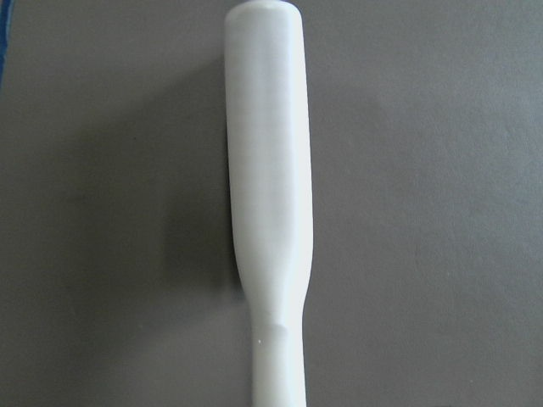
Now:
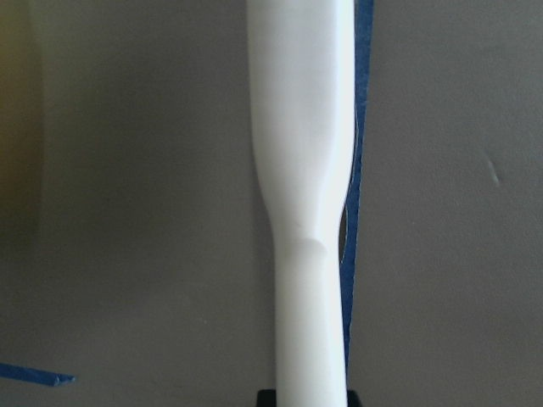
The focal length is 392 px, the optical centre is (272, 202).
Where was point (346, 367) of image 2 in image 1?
out of view
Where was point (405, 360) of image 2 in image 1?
out of view
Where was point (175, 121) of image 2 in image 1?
out of view
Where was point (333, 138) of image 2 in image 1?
moved
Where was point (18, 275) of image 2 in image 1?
out of view
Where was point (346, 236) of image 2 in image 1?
out of view
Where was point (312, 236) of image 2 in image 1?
moved
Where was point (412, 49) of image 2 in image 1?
[19, 187]
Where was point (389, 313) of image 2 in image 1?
out of view
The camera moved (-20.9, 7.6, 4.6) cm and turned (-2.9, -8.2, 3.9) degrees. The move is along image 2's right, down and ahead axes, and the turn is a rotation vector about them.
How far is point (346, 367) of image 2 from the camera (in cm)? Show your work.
Match in image 1: out of view, so can't triangulate
Depth by eye ≈ 23.9 cm
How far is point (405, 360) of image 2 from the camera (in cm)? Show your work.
Match in image 1: out of view, so can't triangulate
Depth by eye ≈ 23.3 cm
